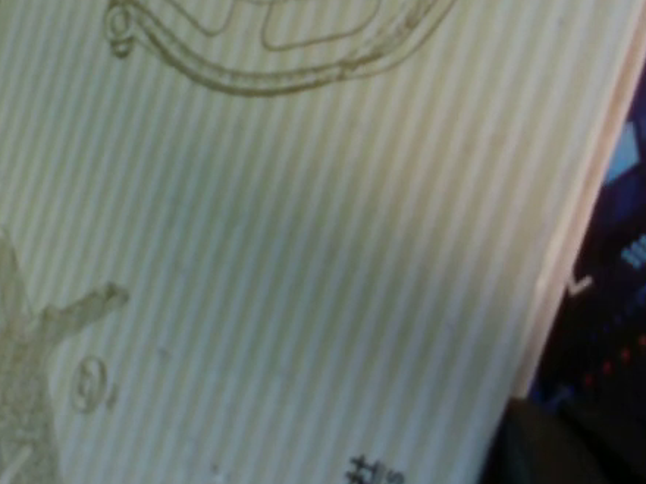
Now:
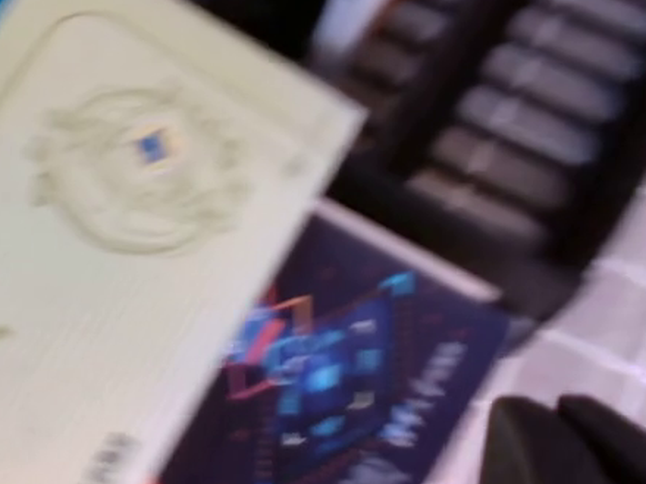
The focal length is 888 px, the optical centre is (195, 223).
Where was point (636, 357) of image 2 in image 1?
out of view
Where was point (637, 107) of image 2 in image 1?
out of view
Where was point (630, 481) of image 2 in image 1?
on the gripper
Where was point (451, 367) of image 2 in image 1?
out of view
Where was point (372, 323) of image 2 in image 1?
out of view
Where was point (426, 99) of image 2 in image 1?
out of view
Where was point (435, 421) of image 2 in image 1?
out of view
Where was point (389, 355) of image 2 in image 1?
out of view
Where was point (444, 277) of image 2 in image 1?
out of view
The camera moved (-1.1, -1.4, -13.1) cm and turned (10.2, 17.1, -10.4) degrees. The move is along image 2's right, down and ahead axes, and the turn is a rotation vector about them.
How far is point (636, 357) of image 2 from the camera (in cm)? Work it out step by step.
Same point in image 1: out of view, so can't triangulate
Estimated depth ≈ 37.1 cm
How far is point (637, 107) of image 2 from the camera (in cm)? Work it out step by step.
Same point in image 1: out of view, so can't triangulate
Estimated depth ≈ 38.5 cm
